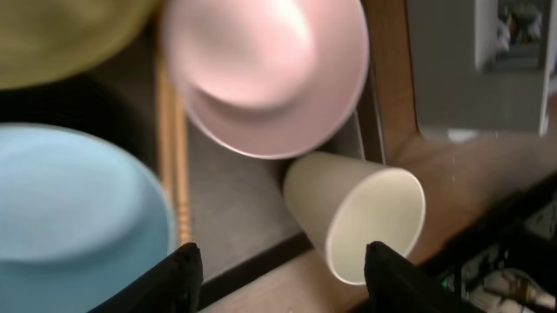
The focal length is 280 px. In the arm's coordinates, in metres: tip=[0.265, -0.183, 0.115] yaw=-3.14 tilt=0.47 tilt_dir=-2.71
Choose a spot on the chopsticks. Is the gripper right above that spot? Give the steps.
Chopsticks: pixel (170, 156)
Going straight down, the gripper lands at: (207, 162)
Error right in the image ≈ -0.024 m
Error up in the image ≈ 0.007 m
Image right, in the arm's axes = (cos(yaw), sin(yaw)) = (cos(-3.14), sin(-3.14)) = (-1.000, -0.002)
Image up, in the arm's axes = (-sin(yaw), cos(yaw)) = (0.002, -1.000)
Move = error right * image right + error up * image up = -0.024 * (-1.000, -0.002) + 0.007 * (0.002, -1.000) = (0.024, -0.007) m
Goal = tip + move = (0.265, -0.183) + (0.024, -0.007) = (0.289, -0.190) m
Length of the move = sqrt(0.024^2 + (-0.007)^2) = 0.025 m
Lined up (within 0.02 m)? 0.025 >= 0.02, so no
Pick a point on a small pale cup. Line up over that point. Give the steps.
Small pale cup: pixel (357, 216)
Going straight down, the gripper lands at: (207, 162)
Error right in the image ≈ 0.098 m
Error up in the image ≈ -0.039 m
Image right, in the arm's axes = (cos(yaw), sin(yaw)) = (cos(-3.14), sin(-3.14)) = (-1.000, -0.002)
Image up, in the arm's axes = (-sin(yaw), cos(yaw)) = (0.002, -1.000)
Move = error right * image right + error up * image up = 0.098 * (-1.000, -0.002) + (-0.039) * (0.002, -1.000) = (-0.098, 0.039) m
Goal = tip + move = (0.265, -0.183) + (-0.098, 0.039) = (0.167, -0.144) m
Length of the move = sqrt((-0.098)^2 + 0.039^2) = 0.105 m
Lined up to begin with (within 0.02 m)? 0.105 >= 0.02, so no
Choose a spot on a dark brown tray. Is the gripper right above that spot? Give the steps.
Dark brown tray: pixel (225, 209)
Going straight down, the gripper lands at: (207, 162)
Error right in the image ≈ 0.012 m
Error up in the image ≈ -0.039 m
Image right, in the arm's axes = (cos(yaw), sin(yaw)) = (cos(-3.14), sin(-3.14)) = (-1.000, -0.002)
Image up, in the arm's axes = (-sin(yaw), cos(yaw)) = (0.002, -1.000)
Move = error right * image right + error up * image up = 0.012 * (-1.000, -0.002) + (-0.039) * (0.002, -1.000) = (-0.012, 0.039) m
Goal = tip + move = (0.265, -0.183) + (-0.012, 0.039) = (0.253, -0.144) m
Length of the move = sqrt((-0.012)^2 + 0.039^2) = 0.041 m
Lined up (within 0.02 m)? 0.041 >= 0.02, so no
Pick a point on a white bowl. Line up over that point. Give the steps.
White bowl: pixel (265, 70)
Going straight down, the gripper lands at: (207, 162)
Error right in the image ≈ 0.043 m
Error up in the image ≈ 0.064 m
Image right, in the arm's axes = (cos(yaw), sin(yaw)) = (cos(-3.14), sin(-3.14)) = (-1.000, -0.002)
Image up, in the arm's axes = (-sin(yaw), cos(yaw)) = (0.002, -1.000)
Move = error right * image right + error up * image up = 0.043 * (-1.000, -0.002) + 0.064 * (0.002, -1.000) = (-0.043, -0.064) m
Goal = tip + move = (0.265, -0.183) + (-0.043, -0.064) = (0.222, -0.247) m
Length of the move = sqrt((-0.043)^2 + (-0.064)^2) = 0.077 m
Lined up to begin with (within 0.02 m)? 0.077 >= 0.02, so no
